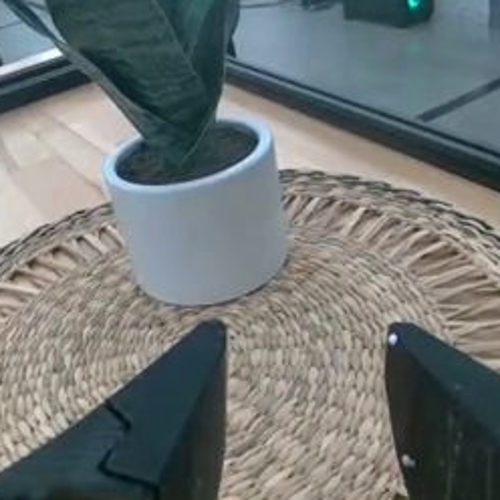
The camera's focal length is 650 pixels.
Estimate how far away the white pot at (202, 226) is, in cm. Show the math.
Actual span ≈ 9.1 cm
Edge pixels: (121, 231), (281, 199)
Span in the image = √((281 − 121)² + (231 − 199)²) = 163 px
Distance from the camera = focal length × actual span ÷ span in the image = 650 × 9.1 ÷ 163 = 36.3 cm
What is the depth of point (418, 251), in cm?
37.7
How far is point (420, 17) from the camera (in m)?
2.928
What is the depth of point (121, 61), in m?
0.295
